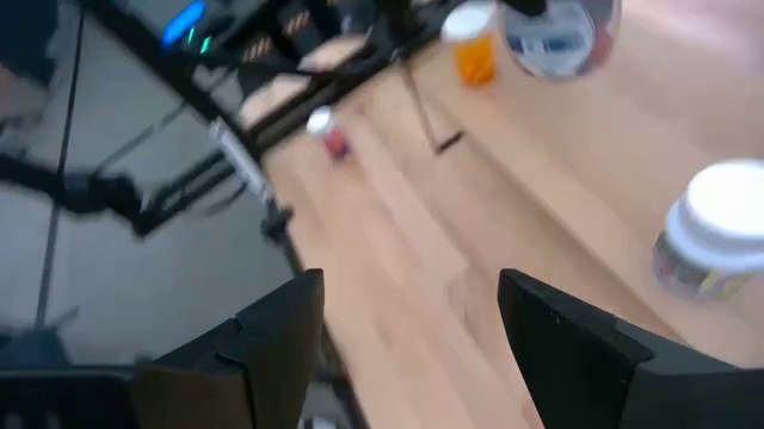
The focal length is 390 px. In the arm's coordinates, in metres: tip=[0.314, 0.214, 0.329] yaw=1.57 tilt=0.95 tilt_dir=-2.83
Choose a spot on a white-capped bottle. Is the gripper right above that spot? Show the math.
White-capped bottle: pixel (716, 238)
Where the gripper would land: (527, 395)
Error right in the picture ≈ 0.115 m
Error up in the picture ≈ 0.045 m
Picture right, in the arm's axes = (cos(yaw), sin(yaw)) = (cos(1.57), sin(1.57)) = (0.001, 1.000)
Picture up, in the arm's axes = (-sin(yaw), cos(yaw)) = (-1.000, 0.001)
Move = error right · picture right + error up · picture up = 0.115 · (0.001, 1.000) + 0.045 · (-1.000, 0.001) = (-0.045, 0.115) m
Goal = tip + move = (0.314, 0.214) + (-0.045, 0.115) = (0.269, 0.329) m
Distance to move = √((-0.045)² + 0.115²) = 0.123 m
Lined up (within 0.02 m)? 0.123 ≥ 0.02, so no
